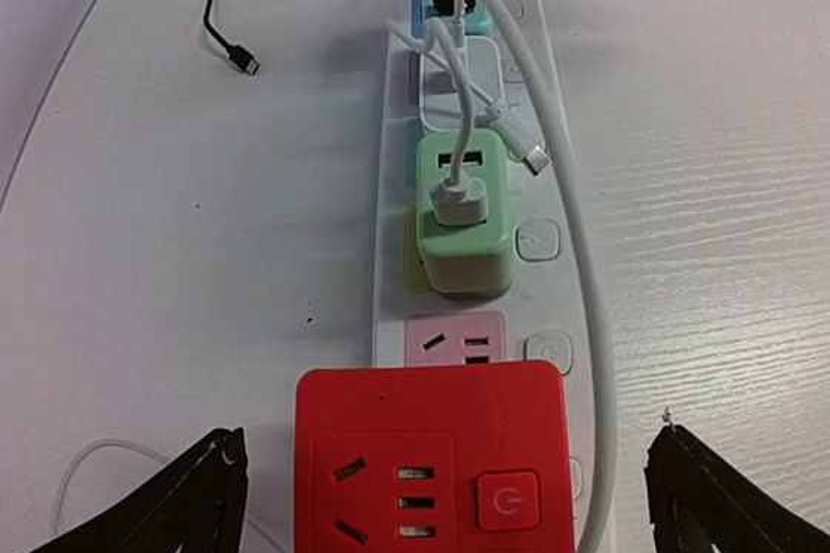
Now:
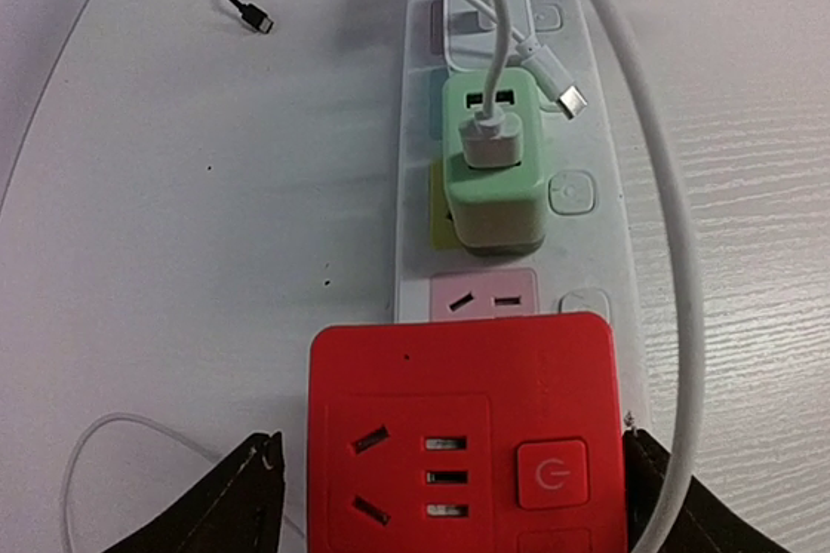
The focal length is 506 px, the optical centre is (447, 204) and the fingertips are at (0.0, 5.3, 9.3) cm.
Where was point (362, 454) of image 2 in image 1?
[342, 482]
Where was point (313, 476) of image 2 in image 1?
[299, 501]
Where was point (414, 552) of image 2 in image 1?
out of view
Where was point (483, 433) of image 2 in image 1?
[447, 465]
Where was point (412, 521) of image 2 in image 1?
[387, 540]
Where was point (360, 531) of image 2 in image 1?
[341, 549]
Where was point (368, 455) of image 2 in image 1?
[347, 483]
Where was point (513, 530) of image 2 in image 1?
[474, 549]
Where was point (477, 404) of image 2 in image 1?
[443, 440]
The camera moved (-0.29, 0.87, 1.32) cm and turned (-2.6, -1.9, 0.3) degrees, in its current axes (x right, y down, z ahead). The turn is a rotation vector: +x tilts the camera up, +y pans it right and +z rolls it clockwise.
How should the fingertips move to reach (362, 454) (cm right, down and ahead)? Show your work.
In image 1: (342, 482)
Lens distortion: too large to triangulate
Estimated depth: about 8.5 cm
Right of the camera: about -1.6 cm
Down from the camera: about 4.6 cm
Offset = (right, down, depth) - fingertips = (-1.6, 4.6, 8.5) - (0.0, 5.3, 9.3) = (-1.6, -0.7, -0.8) cm
Is that point where the fingertips would close? yes
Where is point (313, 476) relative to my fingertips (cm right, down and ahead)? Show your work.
In image 1: (299, 501)
Lens distortion: too large to triangulate
Estimated depth: about 8.4 cm
Right of the camera: about -2.5 cm
Down from the camera: about 5.1 cm
Offset = (right, down, depth) - fingertips = (-2.5, 5.1, 8.4) - (0.0, 5.3, 9.3) = (-2.5, -0.2, -0.9) cm
Is that point where the fingertips would close? maybe
